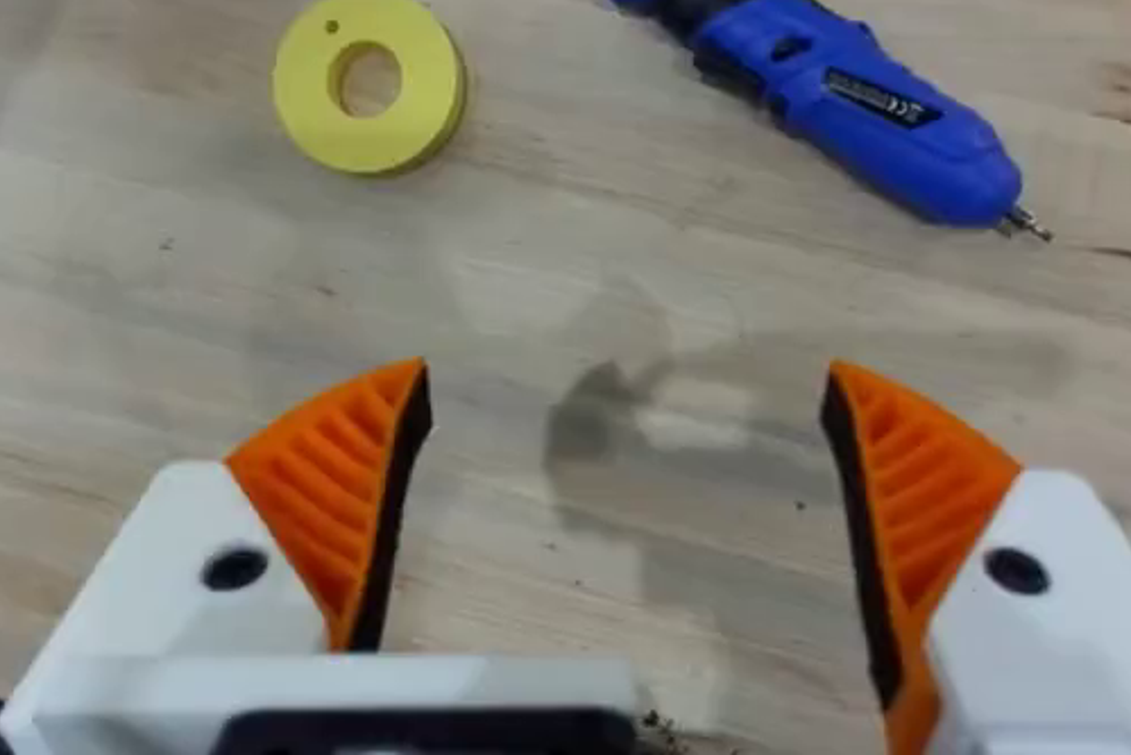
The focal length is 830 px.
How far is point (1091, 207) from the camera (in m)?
0.387
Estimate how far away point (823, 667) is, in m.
0.394
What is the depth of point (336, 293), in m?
0.412
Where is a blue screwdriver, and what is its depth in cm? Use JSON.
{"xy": [798, 60], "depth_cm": 36.0}
